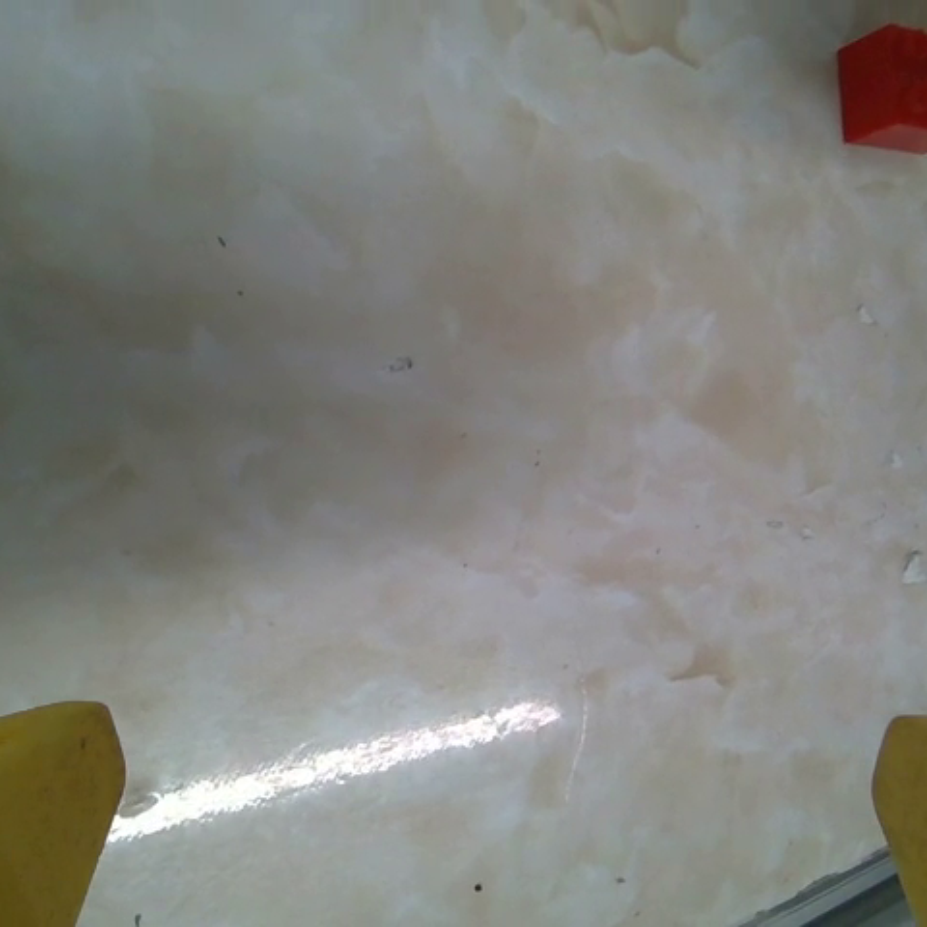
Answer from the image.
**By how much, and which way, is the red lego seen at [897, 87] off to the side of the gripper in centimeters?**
12.9 centimetres right

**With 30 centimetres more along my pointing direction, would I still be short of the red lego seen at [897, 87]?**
No

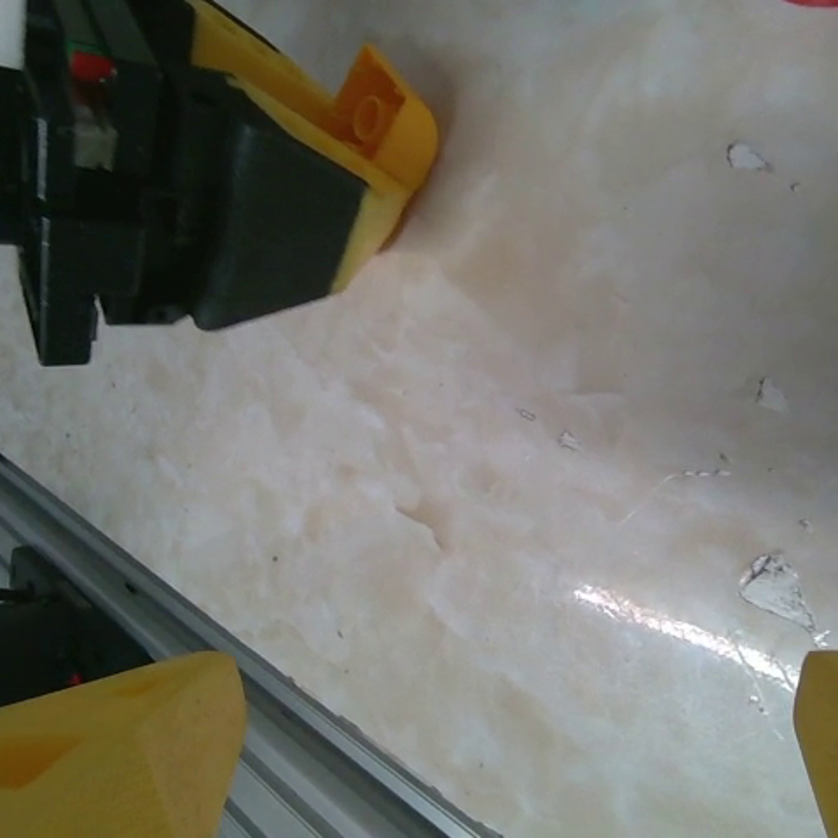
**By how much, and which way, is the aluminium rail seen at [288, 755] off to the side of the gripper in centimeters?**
9.0 centimetres left

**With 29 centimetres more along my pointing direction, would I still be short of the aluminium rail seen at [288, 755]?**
No

